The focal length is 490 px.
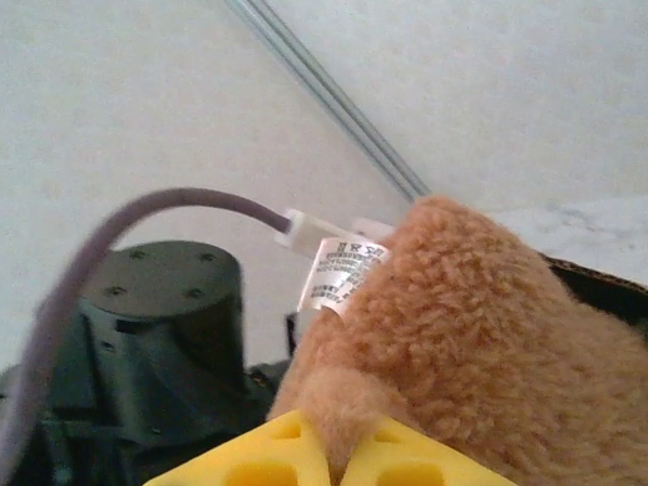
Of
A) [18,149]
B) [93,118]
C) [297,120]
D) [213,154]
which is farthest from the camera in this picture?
[297,120]

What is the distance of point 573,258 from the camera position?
0.650m

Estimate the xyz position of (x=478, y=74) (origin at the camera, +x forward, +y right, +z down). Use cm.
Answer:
(64.0, 20.1, -21.9)

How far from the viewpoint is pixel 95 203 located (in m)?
0.667

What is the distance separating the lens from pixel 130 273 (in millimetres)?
183

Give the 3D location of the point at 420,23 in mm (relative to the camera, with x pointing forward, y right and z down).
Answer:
(627, 123, -280)

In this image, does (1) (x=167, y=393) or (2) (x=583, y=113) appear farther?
(2) (x=583, y=113)

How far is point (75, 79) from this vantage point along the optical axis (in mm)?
659

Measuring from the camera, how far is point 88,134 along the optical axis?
0.665 metres

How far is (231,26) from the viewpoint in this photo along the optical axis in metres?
0.771

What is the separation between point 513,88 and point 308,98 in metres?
0.346

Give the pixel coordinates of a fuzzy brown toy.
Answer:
[483,347]

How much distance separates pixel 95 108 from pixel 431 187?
0.572 m

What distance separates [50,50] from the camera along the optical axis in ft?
2.115

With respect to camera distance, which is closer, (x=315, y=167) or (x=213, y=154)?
(x=213, y=154)

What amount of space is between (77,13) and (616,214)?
76.7 centimetres

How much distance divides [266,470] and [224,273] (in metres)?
0.122

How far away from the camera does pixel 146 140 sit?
70.2 cm
